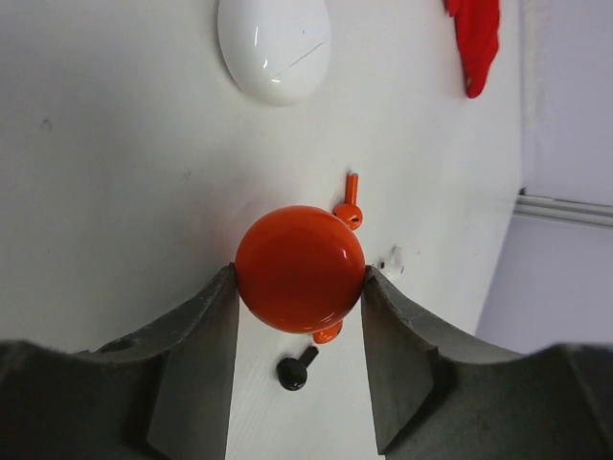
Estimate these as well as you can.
Q1. Which one is closer up, the spot at pixel (x=200, y=310) or the spot at pixel (x=216, y=282)?
A: the spot at pixel (x=216, y=282) B: the spot at pixel (x=200, y=310)
A1. B: the spot at pixel (x=200, y=310)

Q2. Which one is closer up, the spot at pixel (x=349, y=336) or the spot at pixel (x=14, y=380)?
A: the spot at pixel (x=349, y=336) B: the spot at pixel (x=14, y=380)
A2. B: the spot at pixel (x=14, y=380)

Q3. Which one is closer up, the spot at pixel (x=584, y=325) or the spot at pixel (x=386, y=250)?
A: the spot at pixel (x=386, y=250) B: the spot at pixel (x=584, y=325)
A3. A: the spot at pixel (x=386, y=250)

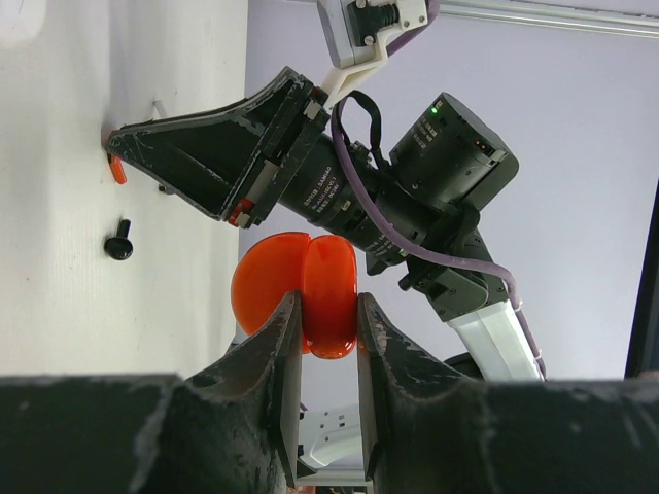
Q4. Which one is closer up, the spot at pixel (x=336, y=411) or the spot at pixel (x=607, y=218)?
A: the spot at pixel (x=607, y=218) B: the spot at pixel (x=336, y=411)
A4. B: the spot at pixel (x=336, y=411)

Q5. Which one is closer up, the spot at pixel (x=320, y=428) or the spot at pixel (x=348, y=266)?
A: the spot at pixel (x=348, y=266) B: the spot at pixel (x=320, y=428)
A5. A: the spot at pixel (x=348, y=266)

Q6. Which one is closer up, the spot at pixel (x=440, y=148) or the spot at pixel (x=16, y=253)?
A: the spot at pixel (x=16, y=253) B: the spot at pixel (x=440, y=148)
A6. A: the spot at pixel (x=16, y=253)

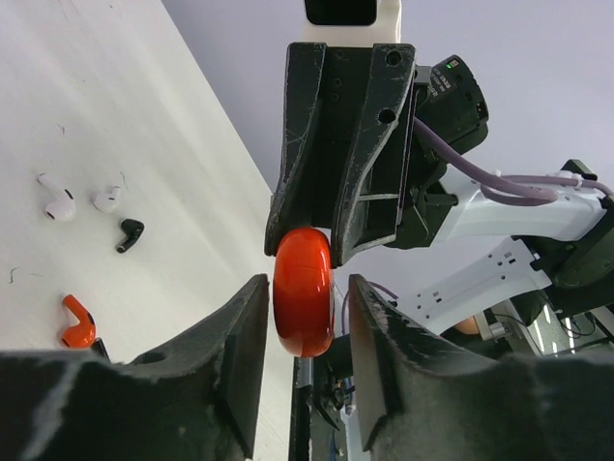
Q7. Which one is closer up, the spot at pixel (x=229, y=103) or the spot at pixel (x=248, y=374)?
A: the spot at pixel (x=229, y=103) B: the spot at pixel (x=248, y=374)
A7. B: the spot at pixel (x=248, y=374)

Q8. Which one is closer up, the spot at pixel (x=590, y=153) or the spot at pixel (x=288, y=159)?
A: the spot at pixel (x=288, y=159) B: the spot at pixel (x=590, y=153)
A8. A: the spot at pixel (x=288, y=159)

Q9. Which one is closer up, the spot at pixel (x=451, y=253) or the spot at pixel (x=442, y=212)?
A: the spot at pixel (x=442, y=212) B: the spot at pixel (x=451, y=253)
A9. A: the spot at pixel (x=442, y=212)

